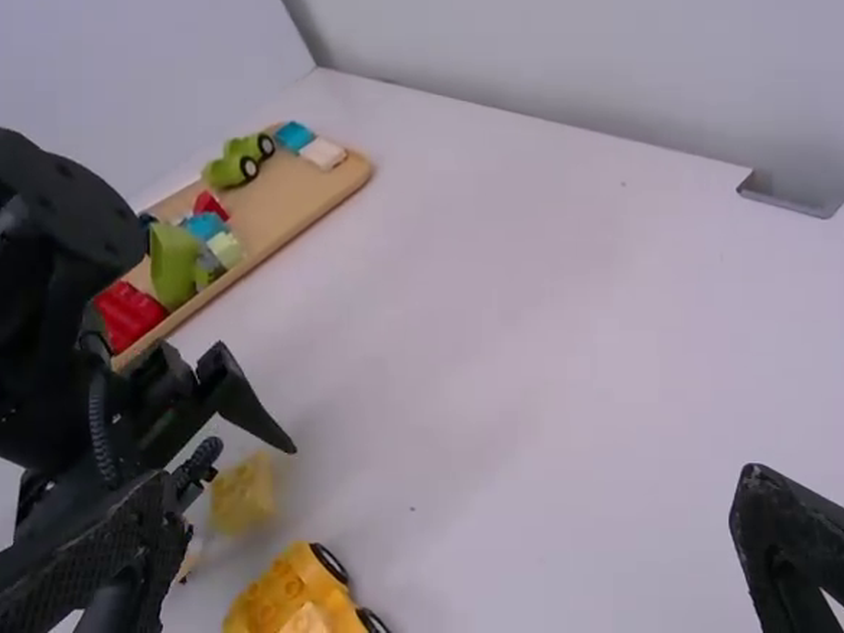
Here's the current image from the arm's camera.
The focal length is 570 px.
gripper lateral delta to the block: 12.9 cm left
the block distance along gripper axis: 18.5 cm
